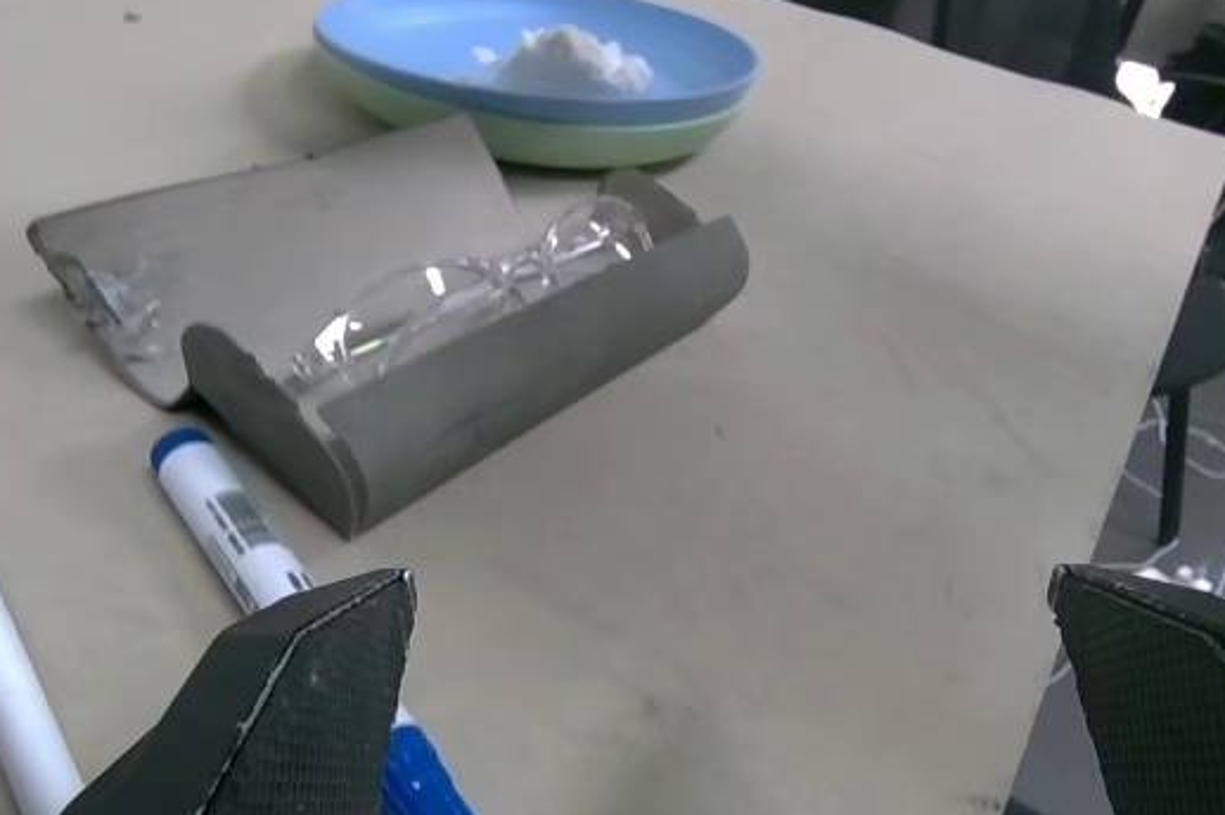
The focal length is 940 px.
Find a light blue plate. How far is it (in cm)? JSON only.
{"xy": [693, 65], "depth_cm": 37.2}
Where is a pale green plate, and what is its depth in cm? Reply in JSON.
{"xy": [394, 107], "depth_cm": 29.6}
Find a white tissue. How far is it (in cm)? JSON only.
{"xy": [562, 60], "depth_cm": 30.5}
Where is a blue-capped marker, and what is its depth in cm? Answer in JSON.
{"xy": [425, 811], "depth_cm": 11.9}
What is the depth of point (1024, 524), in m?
0.20
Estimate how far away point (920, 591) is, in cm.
18.1
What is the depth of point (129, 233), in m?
0.19
